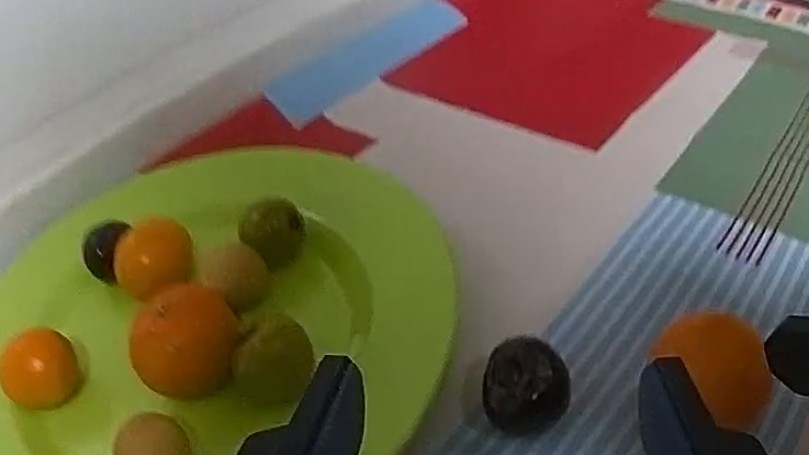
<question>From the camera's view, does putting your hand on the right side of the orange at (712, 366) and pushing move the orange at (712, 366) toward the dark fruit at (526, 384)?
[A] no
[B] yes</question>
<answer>B</answer>
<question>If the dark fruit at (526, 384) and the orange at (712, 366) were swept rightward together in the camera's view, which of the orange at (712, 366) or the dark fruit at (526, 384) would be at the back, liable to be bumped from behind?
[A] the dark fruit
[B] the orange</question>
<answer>A</answer>
